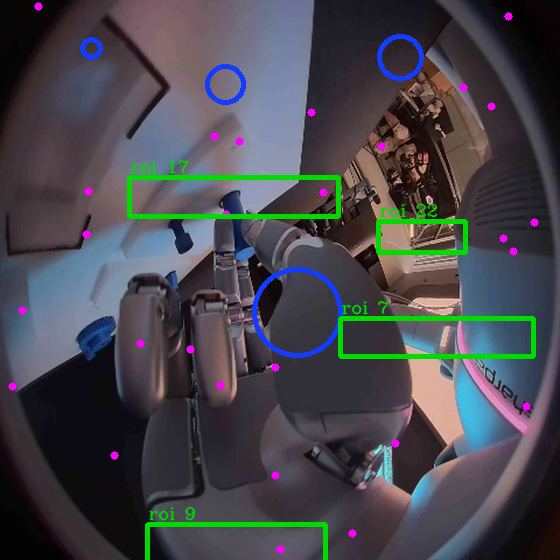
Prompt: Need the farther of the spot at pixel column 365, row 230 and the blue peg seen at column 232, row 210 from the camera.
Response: spot at pixel column 365, row 230

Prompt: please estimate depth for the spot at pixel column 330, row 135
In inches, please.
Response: 6

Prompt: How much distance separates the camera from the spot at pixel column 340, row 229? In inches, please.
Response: 54

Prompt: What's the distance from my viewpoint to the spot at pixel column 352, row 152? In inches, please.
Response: 10

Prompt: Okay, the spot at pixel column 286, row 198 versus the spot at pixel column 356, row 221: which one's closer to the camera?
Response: spot at pixel column 286, row 198

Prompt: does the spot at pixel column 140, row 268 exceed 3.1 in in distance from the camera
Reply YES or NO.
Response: YES

